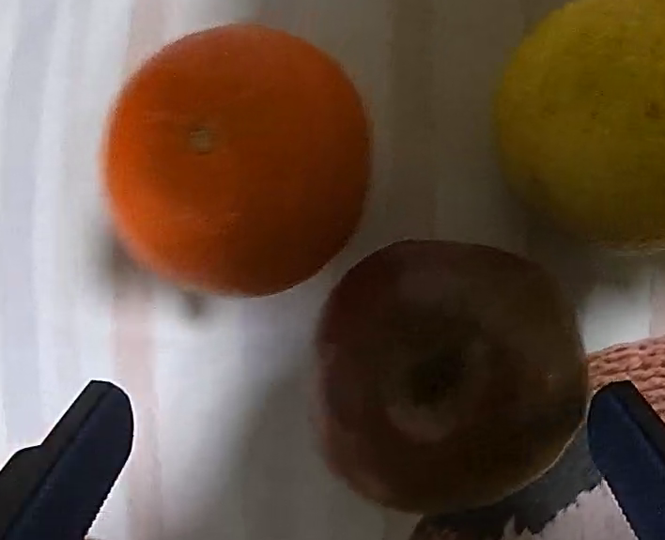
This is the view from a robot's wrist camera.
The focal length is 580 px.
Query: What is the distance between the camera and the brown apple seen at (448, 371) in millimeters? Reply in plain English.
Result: The estimated depth of the brown apple seen at (448, 371) from the camera is 103 millimeters.
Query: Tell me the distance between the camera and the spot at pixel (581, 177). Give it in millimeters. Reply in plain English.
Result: The camera's distance to the spot at pixel (581, 177) comes out to 105 millimeters.
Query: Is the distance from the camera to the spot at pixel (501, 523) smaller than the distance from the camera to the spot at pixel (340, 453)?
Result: No
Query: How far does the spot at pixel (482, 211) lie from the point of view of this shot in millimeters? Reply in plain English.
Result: The spot at pixel (482, 211) has a depth from the camera of 154 millimeters.
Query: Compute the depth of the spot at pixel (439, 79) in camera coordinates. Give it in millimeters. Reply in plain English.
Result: From the look of it, the spot at pixel (439, 79) is 153 millimeters from the camera.
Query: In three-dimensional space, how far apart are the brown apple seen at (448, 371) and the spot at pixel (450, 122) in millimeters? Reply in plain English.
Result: The straight-line distance between the brown apple seen at (448, 371) and the spot at pixel (450, 122) is 79 millimeters.
